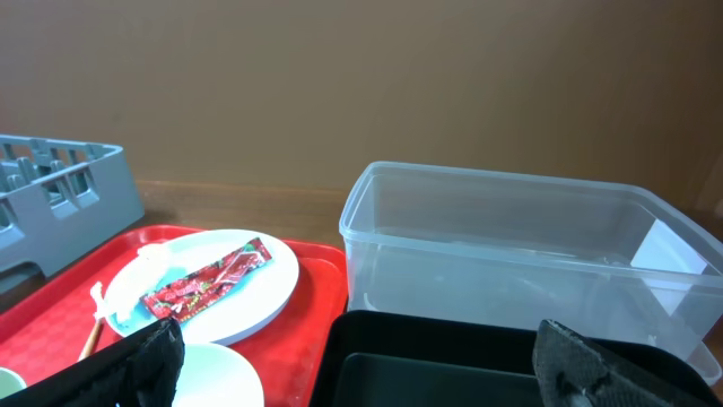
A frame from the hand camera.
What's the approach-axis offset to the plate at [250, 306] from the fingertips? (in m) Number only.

0.212

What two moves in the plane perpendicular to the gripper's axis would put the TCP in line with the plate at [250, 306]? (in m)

left by 0.108, down by 0.172

